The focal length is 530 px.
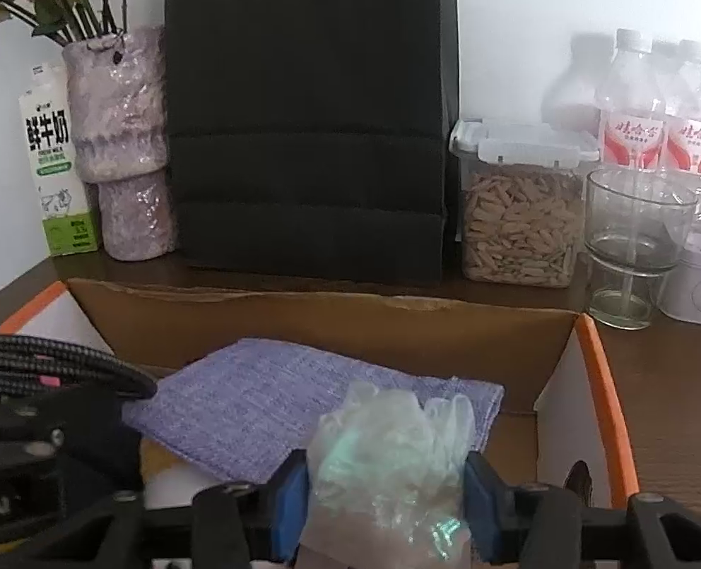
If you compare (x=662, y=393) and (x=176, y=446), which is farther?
(x=662, y=393)

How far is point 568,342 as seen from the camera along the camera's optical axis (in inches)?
9.95

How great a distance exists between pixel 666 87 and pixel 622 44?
5.8 centimetres

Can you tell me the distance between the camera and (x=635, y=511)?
0.244 feet

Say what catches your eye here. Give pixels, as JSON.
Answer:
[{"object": "glass", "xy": [633, 246]}, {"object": "purple cloth", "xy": [315, 402]}, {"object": "clear crumpled plastic bag", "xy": [393, 458]}]

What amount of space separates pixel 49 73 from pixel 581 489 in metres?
0.632

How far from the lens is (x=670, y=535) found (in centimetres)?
6.9

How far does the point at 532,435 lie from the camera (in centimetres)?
26.7

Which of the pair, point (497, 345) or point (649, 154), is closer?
point (497, 345)

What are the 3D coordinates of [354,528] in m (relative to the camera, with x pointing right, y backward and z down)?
(0.000, -0.124, 0.062)

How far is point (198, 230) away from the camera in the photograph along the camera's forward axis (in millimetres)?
490

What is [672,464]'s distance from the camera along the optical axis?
0.237m

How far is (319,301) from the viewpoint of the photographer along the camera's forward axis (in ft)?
0.919

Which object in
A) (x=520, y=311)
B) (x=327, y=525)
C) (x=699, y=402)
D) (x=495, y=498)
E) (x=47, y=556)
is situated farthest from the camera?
(x=699, y=402)

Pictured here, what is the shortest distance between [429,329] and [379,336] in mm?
27

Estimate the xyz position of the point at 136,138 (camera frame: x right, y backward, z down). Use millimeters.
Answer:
(-209, -469, -145)

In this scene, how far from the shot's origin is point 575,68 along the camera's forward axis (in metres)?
0.432

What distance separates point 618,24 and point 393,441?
0.457 metres
